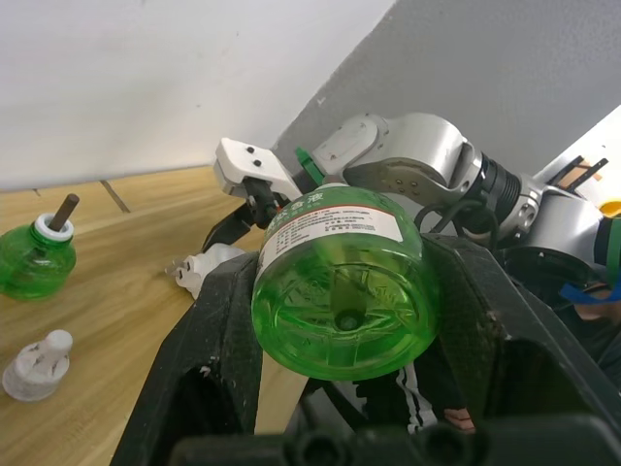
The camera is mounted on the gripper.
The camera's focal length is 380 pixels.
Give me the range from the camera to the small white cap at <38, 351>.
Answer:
It's 19.9 cm away.
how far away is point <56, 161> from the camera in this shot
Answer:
It's roughly 32.9 cm from the lens.
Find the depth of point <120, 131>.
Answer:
Around 36.8 cm.
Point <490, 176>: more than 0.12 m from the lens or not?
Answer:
Yes
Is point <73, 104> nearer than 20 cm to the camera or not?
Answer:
No
